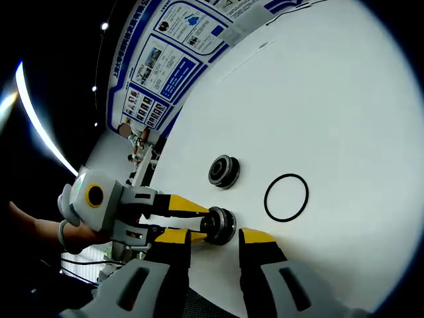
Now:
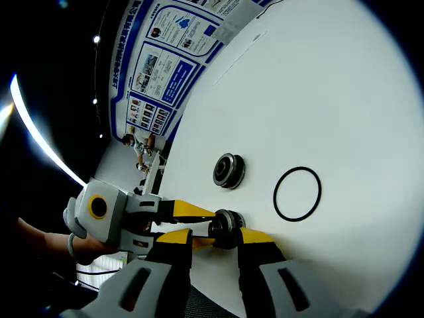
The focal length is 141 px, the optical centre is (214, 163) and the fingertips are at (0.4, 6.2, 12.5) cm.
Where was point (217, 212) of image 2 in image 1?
[211, 209]
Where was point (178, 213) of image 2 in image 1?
[173, 207]
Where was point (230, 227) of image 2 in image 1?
[222, 224]
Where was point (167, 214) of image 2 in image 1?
[163, 207]
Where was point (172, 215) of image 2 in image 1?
[167, 209]
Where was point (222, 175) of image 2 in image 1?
[217, 175]
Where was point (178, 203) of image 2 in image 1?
[174, 197]
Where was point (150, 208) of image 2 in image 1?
[145, 200]
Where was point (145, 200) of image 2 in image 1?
[141, 192]
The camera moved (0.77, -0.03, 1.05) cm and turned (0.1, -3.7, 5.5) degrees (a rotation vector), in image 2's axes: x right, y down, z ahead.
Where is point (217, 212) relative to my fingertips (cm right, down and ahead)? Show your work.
Same point in image 1: (211, 209)
Lens distortion: small
Corrected for the turn = (211, 209) rotated by (-0.1, 3.7, -5.5) degrees = (225, 209)
Shift in x = 225 − 217 = 8 px, too small to triangulate
Estimated depth ≈ 14.2 cm
Right of the camera ≈ 0.3 cm
Down from the camera ≈ 5.2 cm
From the fingertips = (right, down, depth) − fingertips = (0.3, 5.2, 14.2) − (0.4, 6.2, 12.5) = (-0.1, -1.0, 1.7) cm
If I closed now, would that point be between the fingertips? no
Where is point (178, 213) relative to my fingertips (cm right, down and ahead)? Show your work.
Same point in image 1: (173, 207)
Lens distortion: small
Corrected for the turn = (173, 207) rotated by (-0.1, 3.7, -5.5) degrees = (187, 210)
Shift in x = 187 − 178 = 9 px, too small to triangulate
Estimated depth ≈ 13.9 cm
Right of the camera ≈ -3.8 cm
Down from the camera ≈ 5.3 cm
From the fingertips = (right, down, depth) − fingertips = (-3.8, 5.3, 13.9) − (0.4, 6.2, 12.5) = (-4.2, -0.9, 1.4) cm
If I closed now, would that point be between the fingertips? maybe
